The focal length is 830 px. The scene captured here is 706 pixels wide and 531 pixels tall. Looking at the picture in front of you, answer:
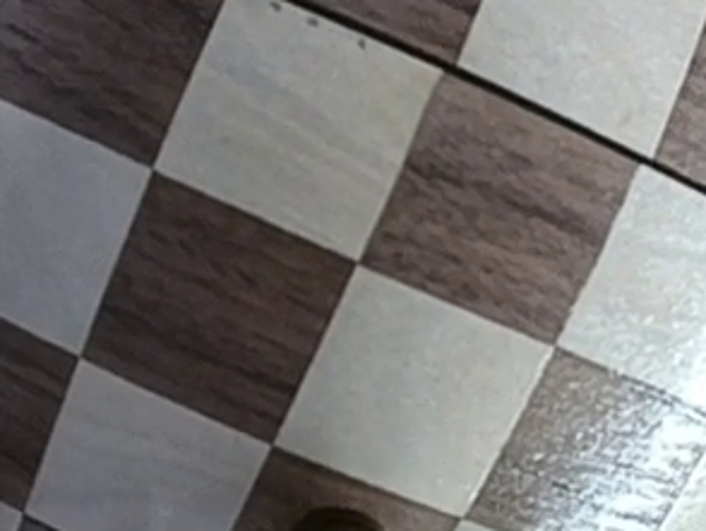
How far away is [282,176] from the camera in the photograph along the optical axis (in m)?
0.110

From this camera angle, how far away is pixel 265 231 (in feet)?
0.365

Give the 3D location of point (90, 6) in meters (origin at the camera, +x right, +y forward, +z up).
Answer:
(-0.036, 0.105, 0.035)

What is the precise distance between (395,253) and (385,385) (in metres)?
0.019

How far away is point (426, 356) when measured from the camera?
11.5 cm

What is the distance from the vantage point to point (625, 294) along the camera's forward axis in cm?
11.3

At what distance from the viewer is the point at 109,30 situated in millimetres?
106

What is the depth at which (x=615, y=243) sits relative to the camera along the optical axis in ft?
0.367

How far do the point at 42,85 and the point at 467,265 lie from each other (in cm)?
6.4

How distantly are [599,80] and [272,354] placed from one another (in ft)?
0.193

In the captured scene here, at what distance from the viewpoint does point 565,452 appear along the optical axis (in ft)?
0.388

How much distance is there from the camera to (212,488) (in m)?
0.119

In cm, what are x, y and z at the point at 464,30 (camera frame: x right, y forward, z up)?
(1.5, 10.6, 3.1)

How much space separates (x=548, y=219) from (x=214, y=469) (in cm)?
6.0

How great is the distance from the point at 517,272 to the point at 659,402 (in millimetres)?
31

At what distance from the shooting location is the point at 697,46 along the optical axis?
10.7 centimetres

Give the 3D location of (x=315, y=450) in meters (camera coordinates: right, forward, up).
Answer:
(-0.005, 0.118, -0.027)

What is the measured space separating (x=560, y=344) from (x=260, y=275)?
43mm
